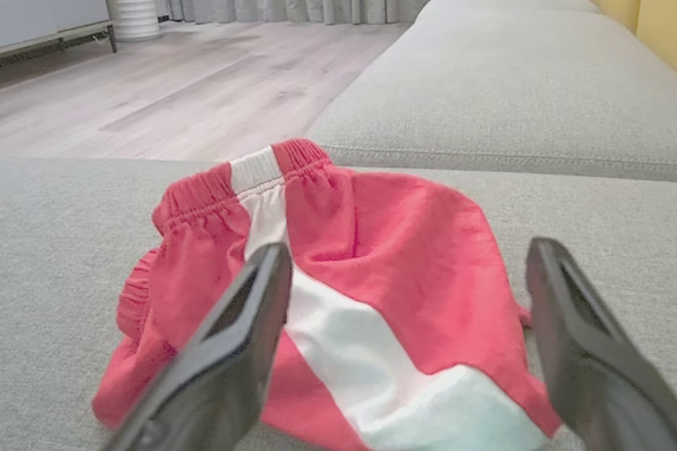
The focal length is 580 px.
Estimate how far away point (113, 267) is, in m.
0.343
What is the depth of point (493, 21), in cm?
123.9
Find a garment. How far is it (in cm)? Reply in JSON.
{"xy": [402, 379], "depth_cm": 21.4}
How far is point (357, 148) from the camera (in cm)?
68.0
